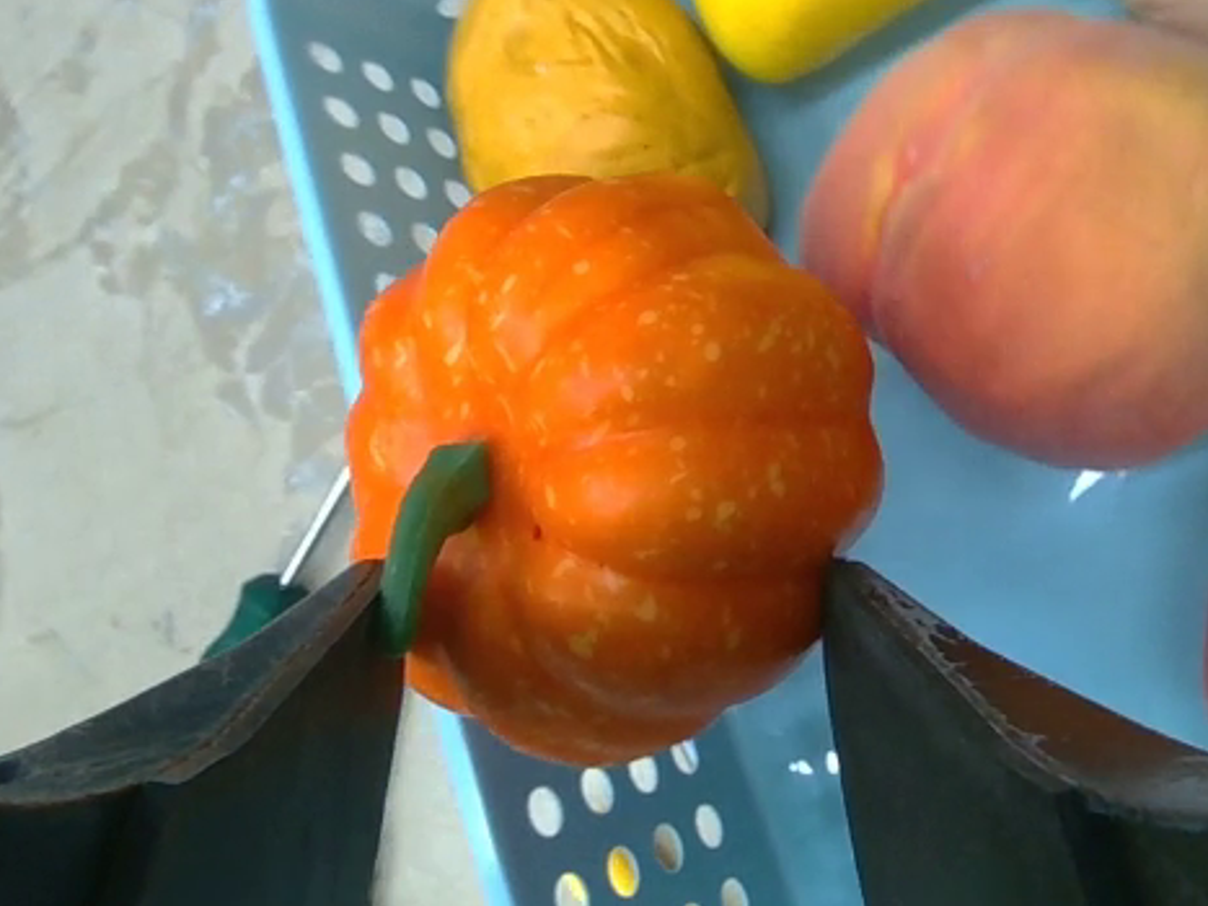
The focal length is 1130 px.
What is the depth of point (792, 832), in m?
0.239
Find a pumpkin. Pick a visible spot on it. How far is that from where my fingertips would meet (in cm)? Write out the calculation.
Where the fingertips would meet: pixel (615, 592), depth ≈ 14.6 cm
Pumpkin: pixel (601, 340), depth ≈ 12.1 cm
Forward = object depth - fingertip depth = 12.1 - 14.6 = -2.5 cm
Right of the fingertips ≈ -0.1 cm
Down from the fingertips ≈ -3.3 cm
Straight-line distance = sqrt(forward^2 + right^2 + down^2) = sqrt((-2.5)^2 + (-0.1)^2 + (-3.3)^2) = 4.1 cm
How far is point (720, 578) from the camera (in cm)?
12.1
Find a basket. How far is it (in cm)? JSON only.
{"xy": [684, 837], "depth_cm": 21.8}
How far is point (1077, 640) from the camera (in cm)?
21.5
